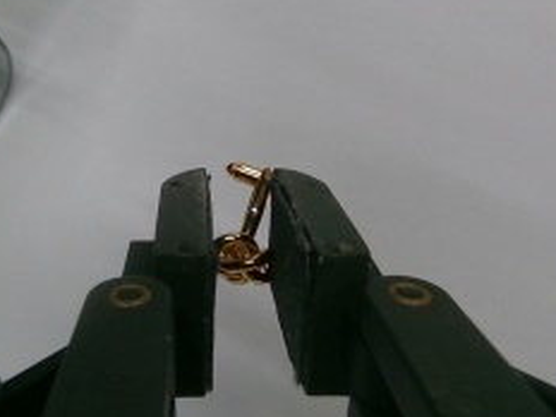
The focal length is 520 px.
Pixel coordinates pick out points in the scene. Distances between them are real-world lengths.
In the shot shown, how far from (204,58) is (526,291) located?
118 millimetres

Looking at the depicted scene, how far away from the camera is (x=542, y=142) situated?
165mm

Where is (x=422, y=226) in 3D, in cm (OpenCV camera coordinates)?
(4.1, 0.5, 15.7)

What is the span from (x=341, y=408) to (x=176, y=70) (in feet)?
0.37

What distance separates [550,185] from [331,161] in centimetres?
6.3

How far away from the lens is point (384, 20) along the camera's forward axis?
6.88 inches

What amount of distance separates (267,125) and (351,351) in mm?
98

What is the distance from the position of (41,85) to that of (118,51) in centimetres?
2.8

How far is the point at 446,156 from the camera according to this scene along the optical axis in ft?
0.54

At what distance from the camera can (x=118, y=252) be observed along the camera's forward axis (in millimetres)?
151

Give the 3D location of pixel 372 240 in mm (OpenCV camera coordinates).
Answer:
(27, 9, 155)

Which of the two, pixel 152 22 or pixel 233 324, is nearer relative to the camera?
pixel 233 324

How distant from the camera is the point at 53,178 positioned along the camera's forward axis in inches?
6.15

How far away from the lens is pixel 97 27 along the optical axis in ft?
0.56

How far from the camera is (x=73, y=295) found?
0.15 meters

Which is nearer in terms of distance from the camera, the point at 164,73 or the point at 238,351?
the point at 238,351

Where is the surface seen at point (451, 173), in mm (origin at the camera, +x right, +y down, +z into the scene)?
(51, -10, 162)

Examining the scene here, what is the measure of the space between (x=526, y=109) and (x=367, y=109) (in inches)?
1.85

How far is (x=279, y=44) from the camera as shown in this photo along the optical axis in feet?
0.56

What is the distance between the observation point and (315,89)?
0.549 feet
